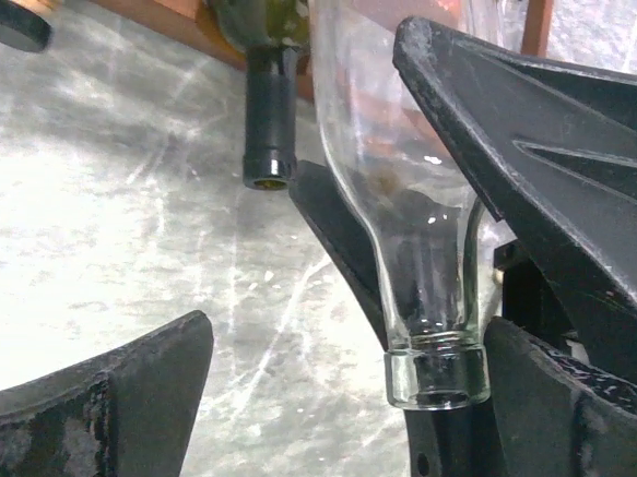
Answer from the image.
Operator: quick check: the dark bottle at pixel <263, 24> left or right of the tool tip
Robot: From what I can see, left.
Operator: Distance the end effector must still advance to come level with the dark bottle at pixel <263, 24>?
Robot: Roughly 17.5 cm ahead of the tips.
